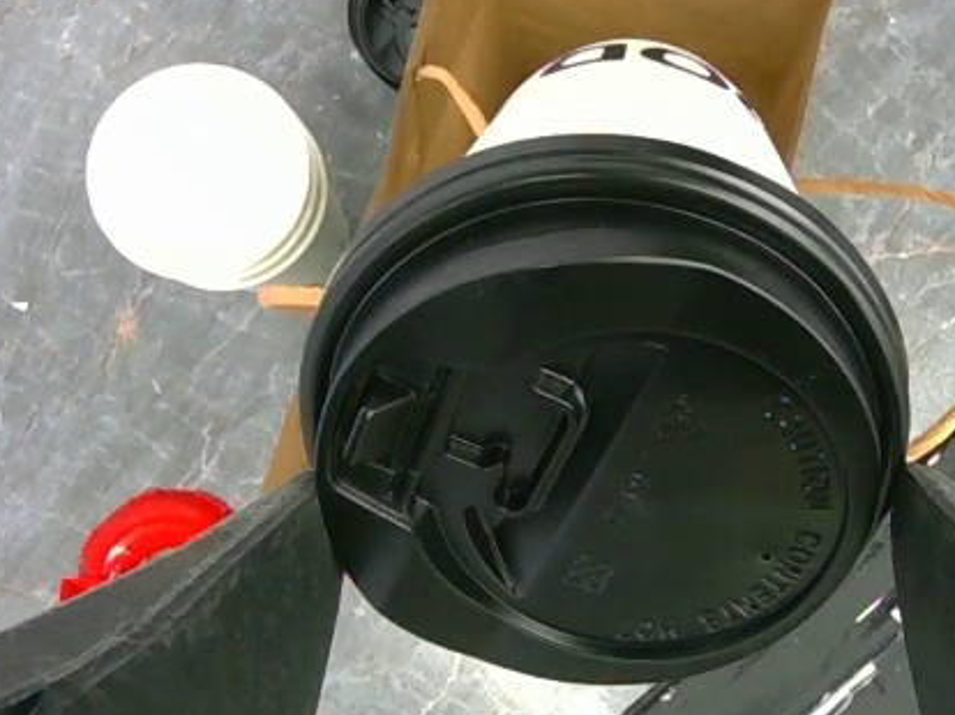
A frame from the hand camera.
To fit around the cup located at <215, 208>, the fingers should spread 9.3 cm.
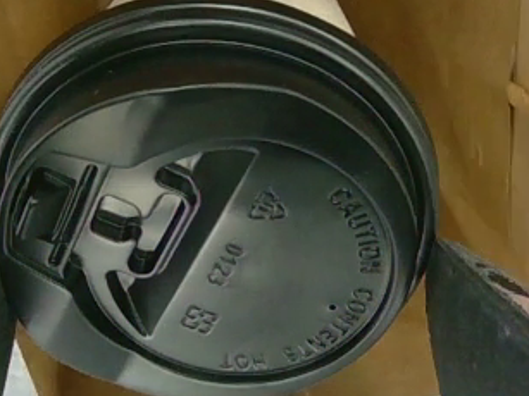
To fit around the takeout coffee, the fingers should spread 8.1 cm.
